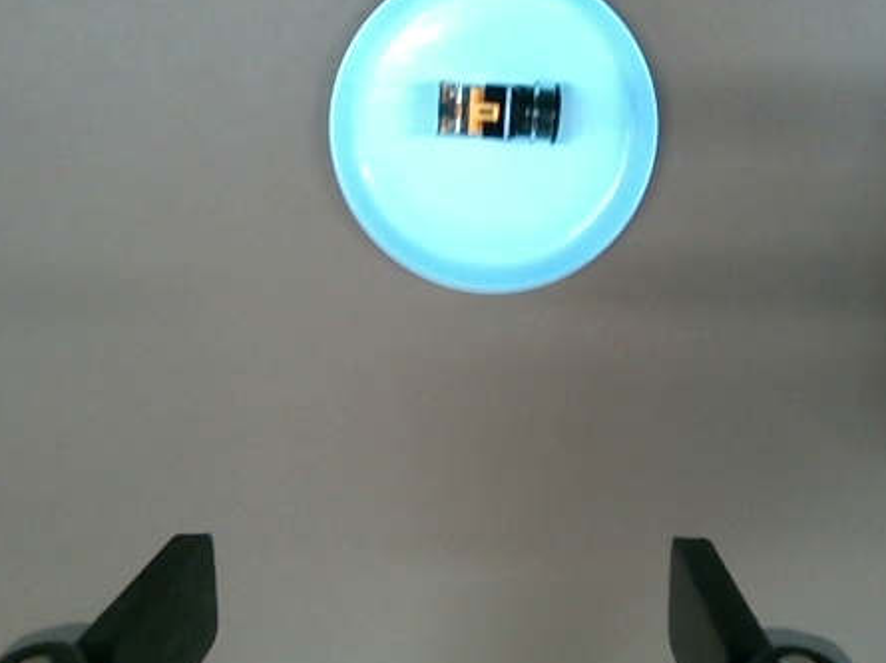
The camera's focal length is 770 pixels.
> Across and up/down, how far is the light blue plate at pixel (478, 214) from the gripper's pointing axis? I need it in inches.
Right by 0.1 inches, up by 3.1 inches.
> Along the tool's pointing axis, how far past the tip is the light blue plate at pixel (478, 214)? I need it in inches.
12.2 inches.
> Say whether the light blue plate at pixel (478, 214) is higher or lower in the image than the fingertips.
Higher.
